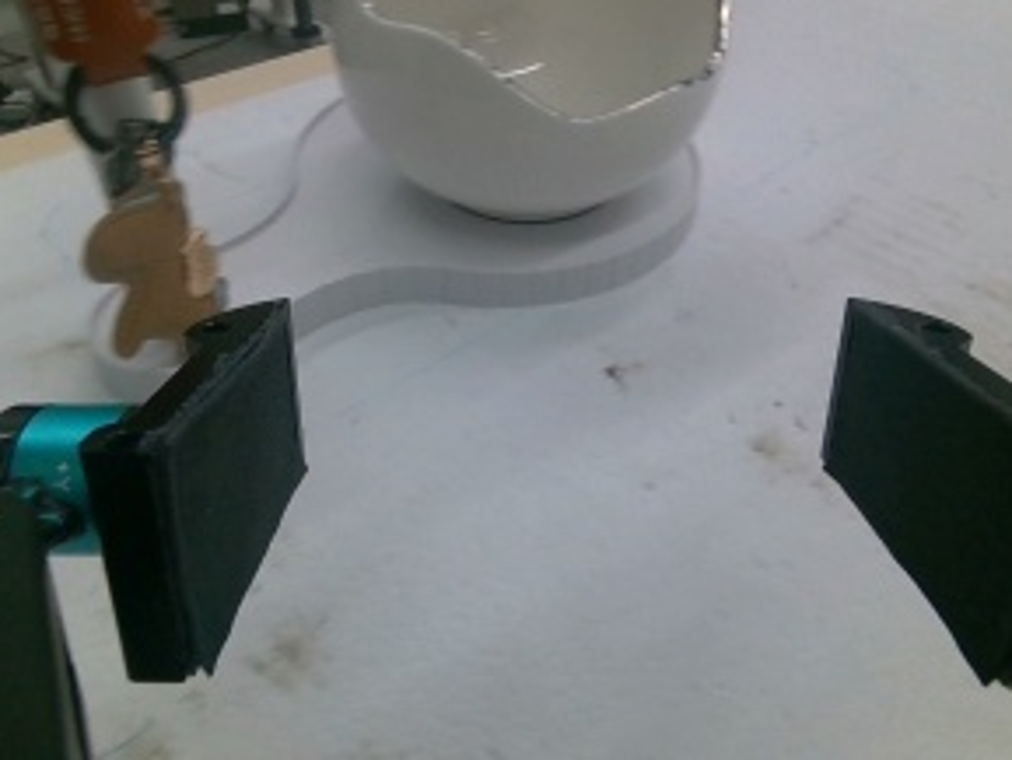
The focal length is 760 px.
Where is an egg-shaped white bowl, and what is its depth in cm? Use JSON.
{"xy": [530, 33], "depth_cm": 31.0}
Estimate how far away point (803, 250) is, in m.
0.296
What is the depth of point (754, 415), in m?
0.234
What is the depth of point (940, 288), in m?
0.281
